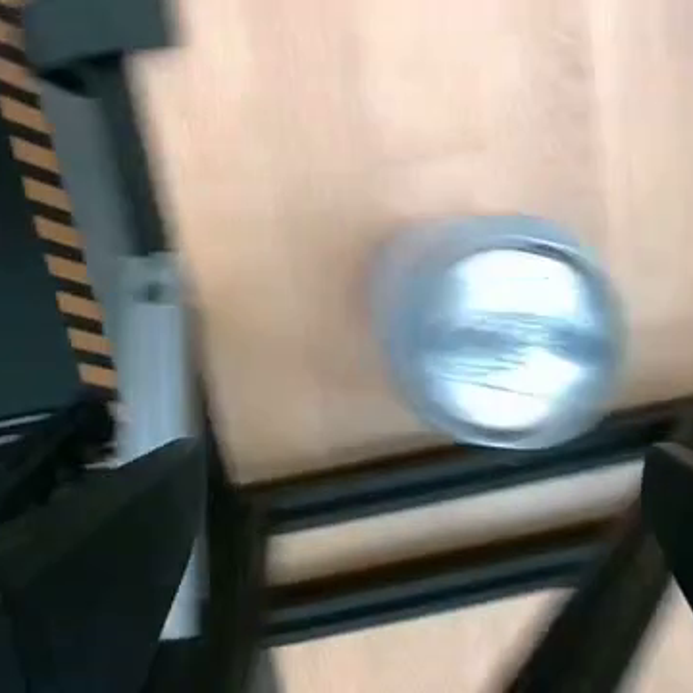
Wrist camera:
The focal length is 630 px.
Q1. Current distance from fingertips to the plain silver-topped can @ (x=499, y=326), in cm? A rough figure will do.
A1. 6

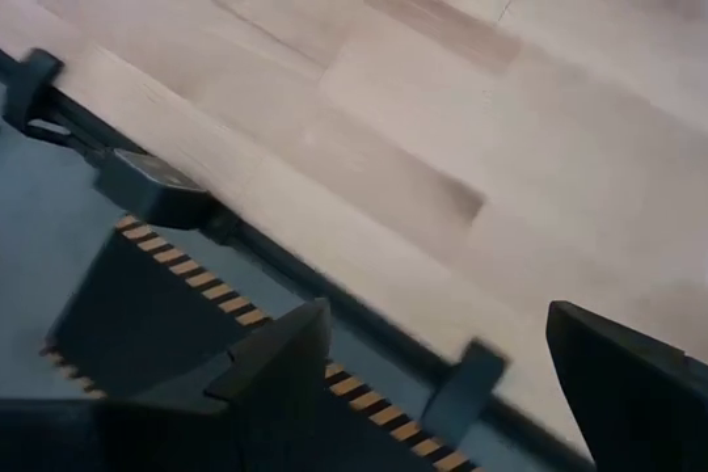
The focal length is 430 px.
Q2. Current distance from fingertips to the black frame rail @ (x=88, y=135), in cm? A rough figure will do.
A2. 32

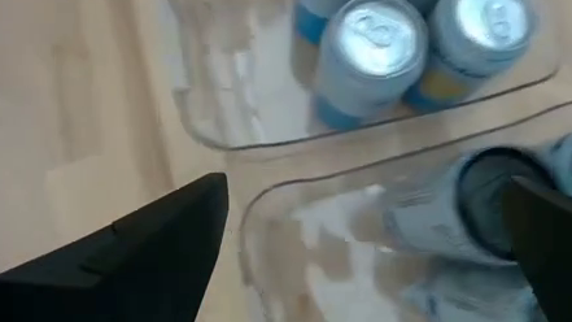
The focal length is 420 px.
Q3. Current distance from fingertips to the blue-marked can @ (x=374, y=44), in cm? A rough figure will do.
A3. 15

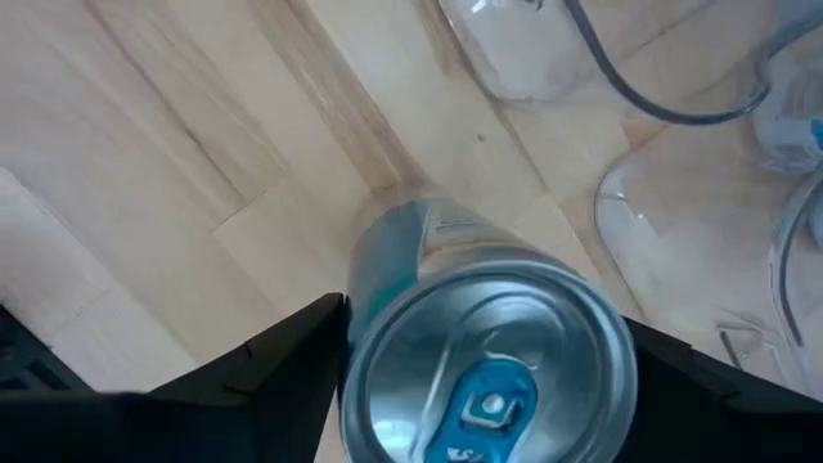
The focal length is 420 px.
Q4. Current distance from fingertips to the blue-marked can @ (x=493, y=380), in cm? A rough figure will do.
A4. 4

